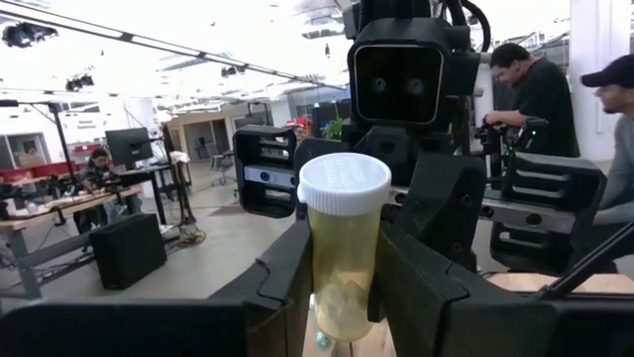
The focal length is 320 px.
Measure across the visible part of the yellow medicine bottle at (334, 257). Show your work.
True size ≈ 6.1 cm
Opposite edges: (324, 333), (348, 153)
Apparent size = sqrt((348 - 324)^2 + (333 - 153)^2) = 182 px
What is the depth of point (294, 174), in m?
0.19
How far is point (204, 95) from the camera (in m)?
5.27
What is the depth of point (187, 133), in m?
5.31
